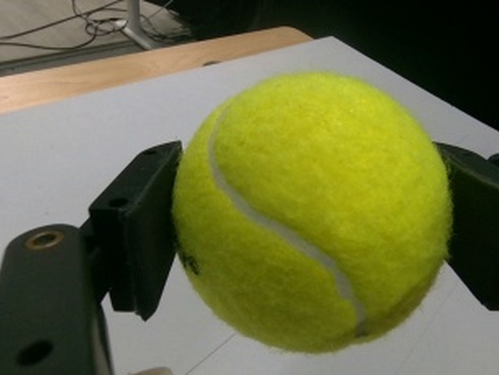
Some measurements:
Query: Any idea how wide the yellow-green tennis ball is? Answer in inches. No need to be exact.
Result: Close to 2 inches.
